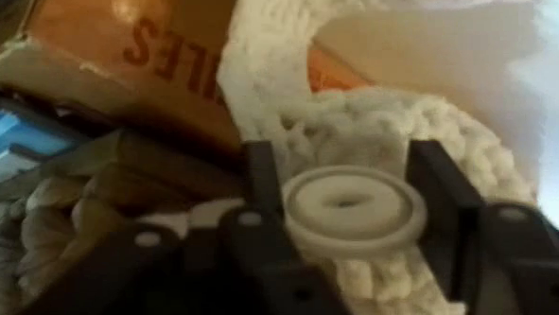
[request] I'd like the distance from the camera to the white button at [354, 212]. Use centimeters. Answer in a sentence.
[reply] The depth of the white button at [354, 212] is 15.6 cm.
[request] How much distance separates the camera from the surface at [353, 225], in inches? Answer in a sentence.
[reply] Seen from the camera, the surface at [353, 225] lies at a depth of 6.0 in.
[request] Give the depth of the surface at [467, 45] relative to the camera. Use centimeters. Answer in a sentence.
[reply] The surface at [467, 45] appears at a camera distance of 23.1 cm.
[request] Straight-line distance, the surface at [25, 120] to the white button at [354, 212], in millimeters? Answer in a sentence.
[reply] The surface at [25, 120] and the white button at [354, 212] are 116 mm apart.
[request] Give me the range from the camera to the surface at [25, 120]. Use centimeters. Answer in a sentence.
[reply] The surface at [25, 120] has a depth from the camera of 21.5 cm.
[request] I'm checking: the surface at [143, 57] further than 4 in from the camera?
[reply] Yes
